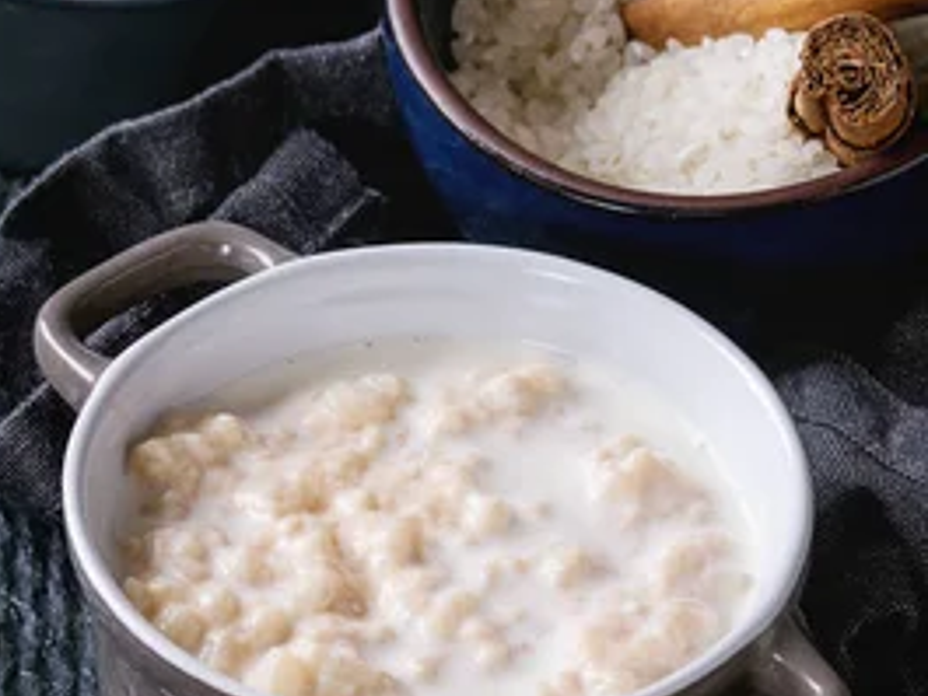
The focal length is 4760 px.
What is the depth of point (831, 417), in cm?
75.6
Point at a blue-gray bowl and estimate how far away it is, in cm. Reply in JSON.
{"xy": [92, 43], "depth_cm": 80.5}
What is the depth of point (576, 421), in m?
0.73
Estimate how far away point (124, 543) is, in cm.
71.7
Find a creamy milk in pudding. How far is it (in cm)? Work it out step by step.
Pixel: (435, 536)
Endpoints: (127, 529), (751, 550)
Apparent span = sqrt((751 - 127)^2 + (550 - 529)^2) = 624 px
Real span: about 9.4 cm
Depth = focal length * real span / apparent span = 4760 * 9.4 / 624 = 71.7 cm
